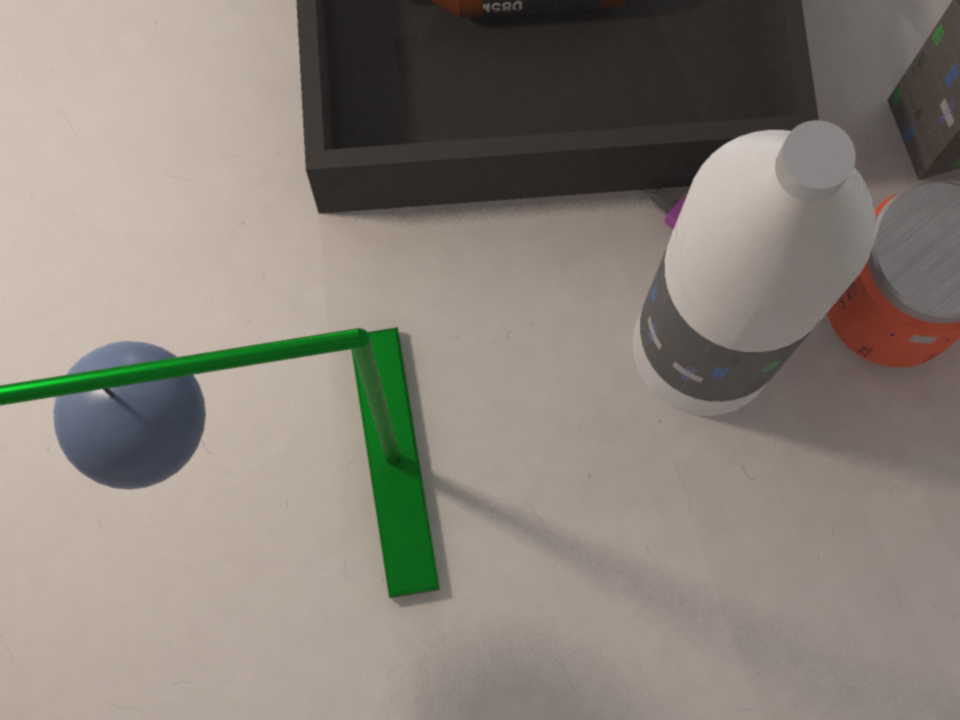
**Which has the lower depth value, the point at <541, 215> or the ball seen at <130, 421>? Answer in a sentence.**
Of the two, the point at <541, 215> and the ball seen at <130, 421>, the one nearest the camera is the ball seen at <130, 421>.

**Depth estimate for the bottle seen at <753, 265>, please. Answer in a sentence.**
By my estimate, the bottle seen at <753, 265> is 664mm from the camera.

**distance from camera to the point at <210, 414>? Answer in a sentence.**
From where the picture was taken, the point at <210, 414> is about 903mm away.

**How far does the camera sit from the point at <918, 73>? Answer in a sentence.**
By my estimate, the point at <918, 73> is 895mm from the camera.

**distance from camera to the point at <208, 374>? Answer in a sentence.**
Measured from the camera, the point at <208, 374> is 909mm away.

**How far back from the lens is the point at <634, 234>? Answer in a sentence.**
The range from the camera to the point at <634, 234> is 932mm.

